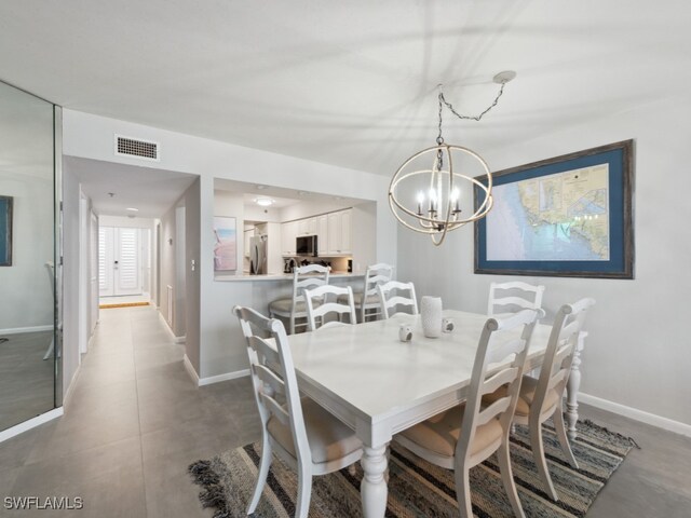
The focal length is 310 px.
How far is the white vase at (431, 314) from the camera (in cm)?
193.6
